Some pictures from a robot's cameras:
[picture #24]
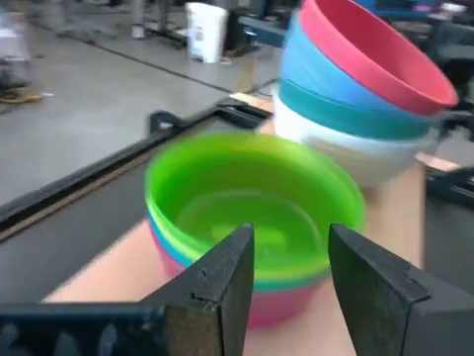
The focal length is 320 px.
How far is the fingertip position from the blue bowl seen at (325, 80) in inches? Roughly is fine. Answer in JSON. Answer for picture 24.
{"answer_in": 6}
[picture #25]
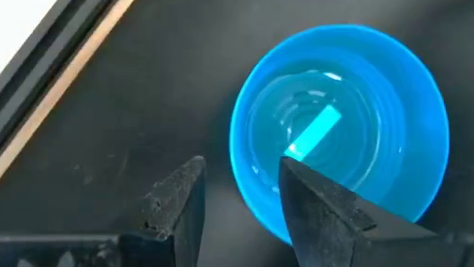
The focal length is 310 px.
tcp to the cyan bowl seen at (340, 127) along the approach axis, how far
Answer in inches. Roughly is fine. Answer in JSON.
{"answer_in": 3}
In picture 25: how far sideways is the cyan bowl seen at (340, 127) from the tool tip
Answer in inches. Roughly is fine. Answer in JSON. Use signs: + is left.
{"left_in": -3}
